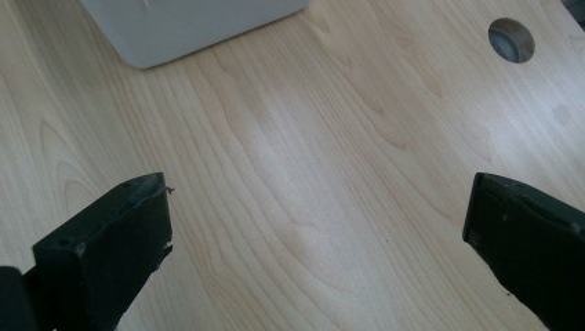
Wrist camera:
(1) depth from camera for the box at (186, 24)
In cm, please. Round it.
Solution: 20 cm
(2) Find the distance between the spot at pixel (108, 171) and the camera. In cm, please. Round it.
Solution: 20 cm
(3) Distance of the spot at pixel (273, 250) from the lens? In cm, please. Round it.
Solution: 21 cm
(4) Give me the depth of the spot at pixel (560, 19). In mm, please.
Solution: 302 mm
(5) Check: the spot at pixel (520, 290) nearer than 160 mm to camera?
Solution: Yes
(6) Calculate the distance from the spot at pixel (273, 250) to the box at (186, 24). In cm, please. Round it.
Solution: 16 cm
